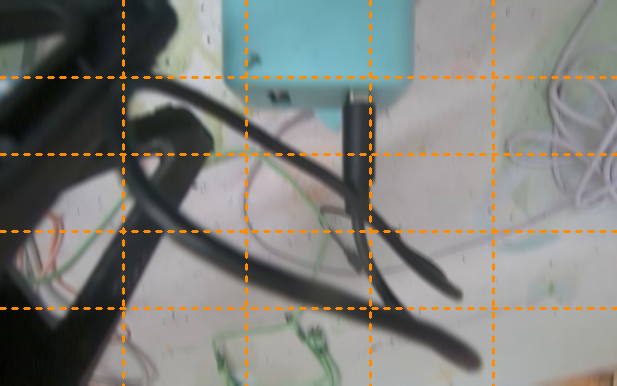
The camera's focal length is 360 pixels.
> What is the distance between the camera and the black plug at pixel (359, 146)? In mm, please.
77
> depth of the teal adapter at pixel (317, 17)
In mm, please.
70
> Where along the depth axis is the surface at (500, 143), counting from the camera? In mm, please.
260
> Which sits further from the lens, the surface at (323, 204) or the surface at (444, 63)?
surface at (323, 204)
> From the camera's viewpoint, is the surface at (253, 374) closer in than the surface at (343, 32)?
No
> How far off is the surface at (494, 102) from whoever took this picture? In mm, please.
244
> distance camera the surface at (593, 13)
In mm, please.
207
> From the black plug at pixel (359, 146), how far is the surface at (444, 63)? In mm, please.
191
